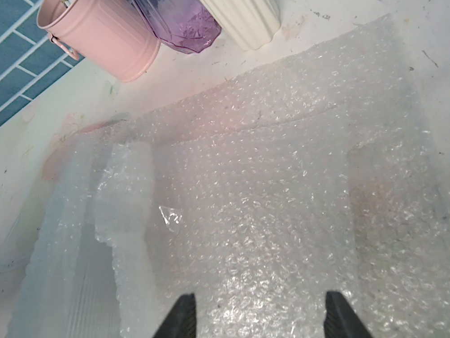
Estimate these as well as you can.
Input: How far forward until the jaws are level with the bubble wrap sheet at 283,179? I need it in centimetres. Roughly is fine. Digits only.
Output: 15
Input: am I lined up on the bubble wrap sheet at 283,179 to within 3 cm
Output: Nope.
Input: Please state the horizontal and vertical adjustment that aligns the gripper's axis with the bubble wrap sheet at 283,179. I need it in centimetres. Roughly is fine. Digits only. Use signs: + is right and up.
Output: [3, -6]
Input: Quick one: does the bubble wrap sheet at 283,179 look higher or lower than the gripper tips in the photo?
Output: Higher.
